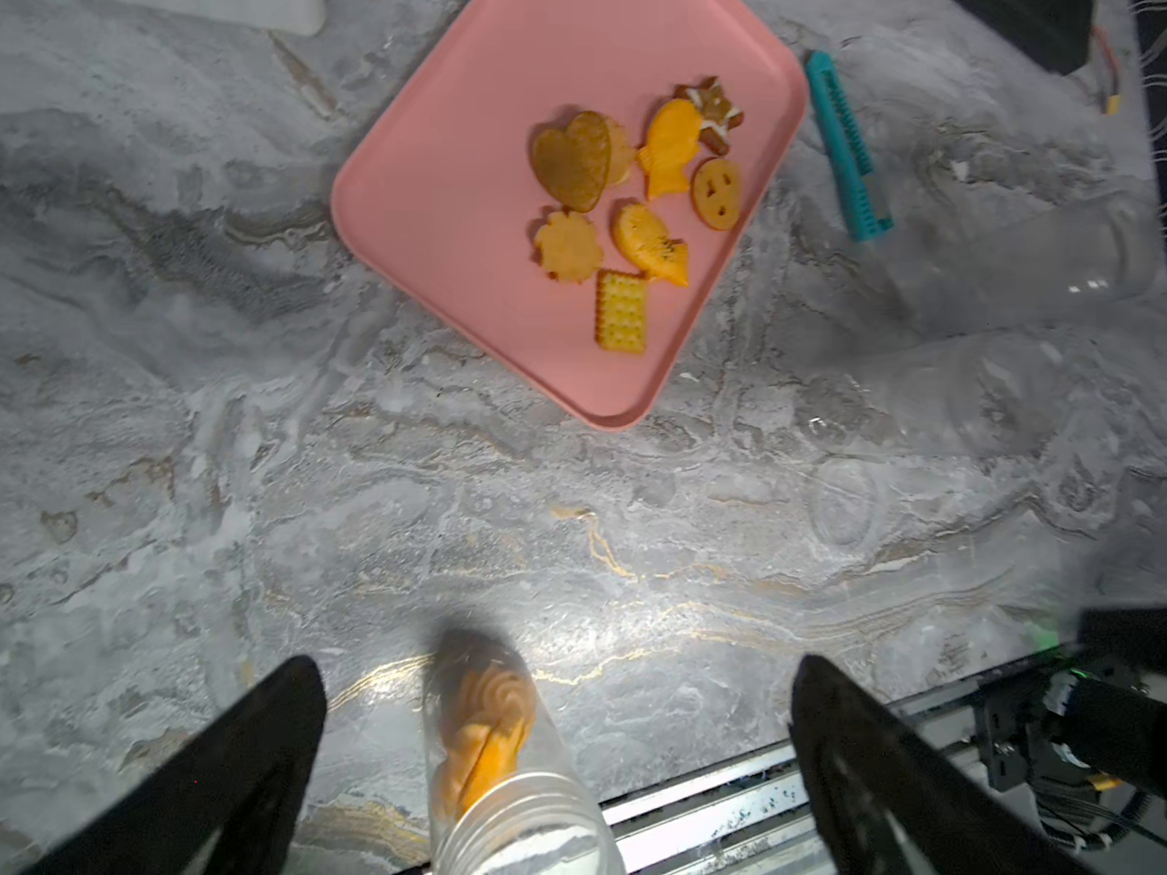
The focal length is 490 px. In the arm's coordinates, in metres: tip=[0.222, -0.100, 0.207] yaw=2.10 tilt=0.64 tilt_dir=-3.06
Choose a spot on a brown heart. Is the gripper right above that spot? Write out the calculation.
Brown heart: pixel (568, 153)
Going straight down, the gripper lands at: (455, 544)
Error right in the image: about 0.062 m
Error up in the image: about 0.219 m
Image right, in the arm's axes = (cos(yaw), sin(yaw)) = (cos(2.10), sin(2.10)) = (-0.505, 0.863)
Image up, in the arm's axes = (-sin(yaw), cos(yaw)) = (-0.863, -0.505)
Move = error right * image right + error up * image up = 0.062 * (-0.505, 0.863) + 0.219 * (-0.863, -0.505) = (-0.220, -0.057) m
Target = tip + move = (0.222, -0.100) + (-0.220, -0.057) = (0.002, -0.157) m
Distance to move = sqrt((-0.220)^2 + (-0.057)^2) = 0.227 m
Lined up (within 0.02 m)? 0.227 >= 0.02, so no
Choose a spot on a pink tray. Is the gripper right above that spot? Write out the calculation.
Pink tray: pixel (442, 198)
Going straight down, the gripper lands at: (455, 544)
Error right in the image: about -0.011 m
Error up in the image: about 0.191 m
Image right, in the arm's axes = (cos(yaw), sin(yaw)) = (cos(2.10), sin(2.10)) = (-0.505, 0.863)
Image up, in the arm's axes = (-sin(yaw), cos(yaw)) = (-0.863, -0.505)
Move = error right * image right + error up * image up = -0.011 * (-0.505, 0.863) + 0.191 * (-0.863, -0.505) = (-0.159, -0.106) m
Target = tip + move = (0.222, -0.100) + (-0.159, -0.106) = (0.063, -0.206) m
Distance to move = sqrt((-0.159)^2 + (-0.106)^2) = 0.191 m
Lined up (within 0.02 m)? 0.191 >= 0.02, so no
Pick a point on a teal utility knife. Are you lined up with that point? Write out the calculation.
Teal utility knife: pixel (855, 174)
Going straight down, the gripper lands at: (455, 544)
Error right in the image: about 0.300 m
Error up in the image: about 0.251 m
Image right, in the arm's axes = (cos(yaw), sin(yaw)) = (cos(2.10), sin(2.10)) = (-0.505, 0.863)
Image up, in the arm's axes = (-sin(yaw), cos(yaw)) = (-0.863, -0.505)
Move = error right * image right + error up * image up = 0.300 * (-0.505, 0.863) + 0.251 * (-0.863, -0.505) = (-0.368, 0.132) m
Target = tip + move = (0.222, -0.100) + (-0.368, 0.132) = (-0.146, 0.032) m
Distance to move = sqrt((-0.368)^2 + 0.132^2) = 0.391 m
Lined up (within 0.02 m)? 0.391 >= 0.02, so no
